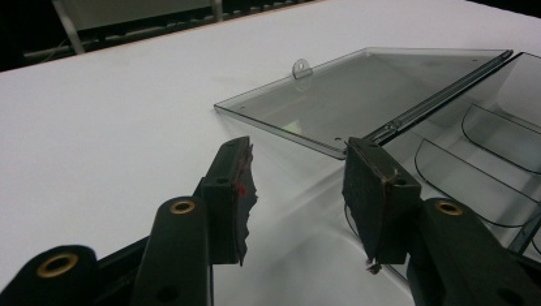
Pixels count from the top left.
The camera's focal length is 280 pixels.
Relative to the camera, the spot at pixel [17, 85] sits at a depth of 23.7 cm.
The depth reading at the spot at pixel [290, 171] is 16.9 cm.
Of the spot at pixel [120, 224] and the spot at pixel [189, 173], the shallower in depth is the spot at pixel [120, 224].
